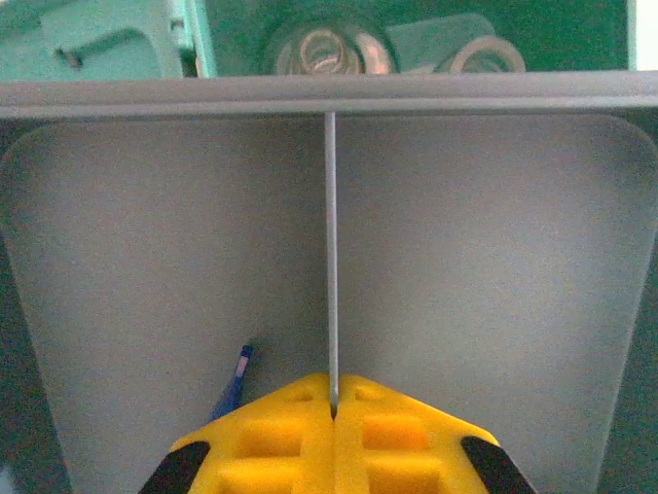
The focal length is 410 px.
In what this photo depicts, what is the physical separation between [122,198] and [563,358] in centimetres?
11.9

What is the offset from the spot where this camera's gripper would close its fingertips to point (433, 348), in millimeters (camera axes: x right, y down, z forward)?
(25, -8, 11)

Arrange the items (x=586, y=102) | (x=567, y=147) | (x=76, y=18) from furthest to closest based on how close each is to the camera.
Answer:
(x=76, y=18) → (x=567, y=147) → (x=586, y=102)

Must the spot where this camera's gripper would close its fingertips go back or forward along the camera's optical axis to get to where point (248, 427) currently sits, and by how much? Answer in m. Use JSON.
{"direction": "back", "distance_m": 0.025}

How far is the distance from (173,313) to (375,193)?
0.060 m

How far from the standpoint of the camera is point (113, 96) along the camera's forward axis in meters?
0.066

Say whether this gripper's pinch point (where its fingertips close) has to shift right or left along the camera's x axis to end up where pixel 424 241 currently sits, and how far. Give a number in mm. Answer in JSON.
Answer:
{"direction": "right", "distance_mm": 21}

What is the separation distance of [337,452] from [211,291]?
0.185ft

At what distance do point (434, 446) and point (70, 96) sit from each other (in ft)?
0.266

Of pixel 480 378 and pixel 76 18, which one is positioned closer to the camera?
pixel 480 378

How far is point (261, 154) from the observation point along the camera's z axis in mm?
93

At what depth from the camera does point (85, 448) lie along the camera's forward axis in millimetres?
119

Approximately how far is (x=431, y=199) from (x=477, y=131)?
0.018 meters

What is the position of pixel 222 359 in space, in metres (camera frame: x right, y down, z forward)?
(-0.029, 0.030, 0.108)

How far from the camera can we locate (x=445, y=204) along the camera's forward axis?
94 millimetres

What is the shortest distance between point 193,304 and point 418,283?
0.188ft

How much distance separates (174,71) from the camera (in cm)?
17.2

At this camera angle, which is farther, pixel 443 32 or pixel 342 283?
pixel 443 32

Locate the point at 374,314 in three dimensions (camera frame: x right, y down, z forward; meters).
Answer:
(0.011, 0.017, 0.103)

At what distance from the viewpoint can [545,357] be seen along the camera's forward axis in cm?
10.5

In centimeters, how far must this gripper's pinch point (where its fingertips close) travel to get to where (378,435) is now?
2.4

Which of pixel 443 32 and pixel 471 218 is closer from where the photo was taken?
pixel 471 218

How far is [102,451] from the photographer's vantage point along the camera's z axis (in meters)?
0.119

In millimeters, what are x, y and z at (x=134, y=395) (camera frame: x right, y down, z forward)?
(-55, 42, 113)

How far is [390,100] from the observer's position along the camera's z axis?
0.209ft

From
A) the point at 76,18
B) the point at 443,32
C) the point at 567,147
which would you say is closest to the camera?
the point at 567,147

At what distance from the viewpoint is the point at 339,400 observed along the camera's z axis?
0.077m
